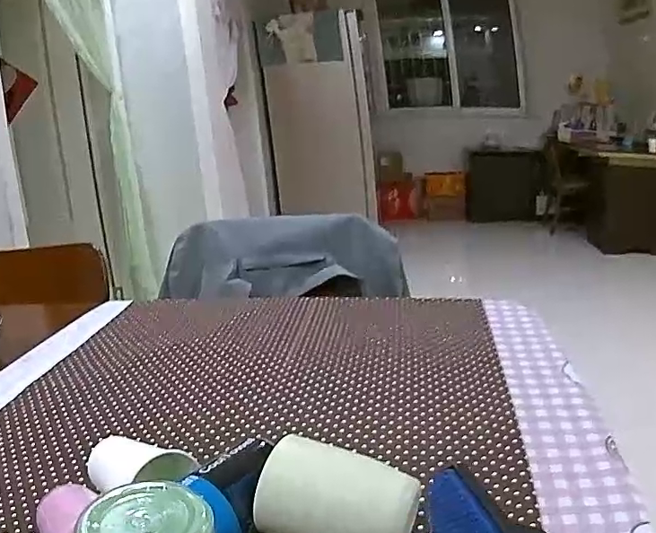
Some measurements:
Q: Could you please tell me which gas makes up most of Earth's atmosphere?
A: Nitrogen makes up most of Earth's atmosphere.
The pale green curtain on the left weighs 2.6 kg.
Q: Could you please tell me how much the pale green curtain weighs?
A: The pale green curtain weighs 2.6 kg.
Q: Tell me the distance from the viewpoint to the spot at pixel <289, 3>.
A: 4.0 m.
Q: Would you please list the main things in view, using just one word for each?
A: Cups, tablecloth, chairs, refrigerator, window, desk
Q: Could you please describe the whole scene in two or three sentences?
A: A table with a brown dotted cover and a pink checked edge fills the foreground, with cups and other small objects gathered at its near side. A chair with a grey covering stands at the far side of the table. Behind it is a bright room with a shiny pale floor, a tall refrigerator, a dark window and a desk at the right.
Q: Give me the depth of the spot at pixel <225, 233>.
A: 1.1 m.
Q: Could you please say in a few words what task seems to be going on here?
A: Possibly handling or sorting tabletop items
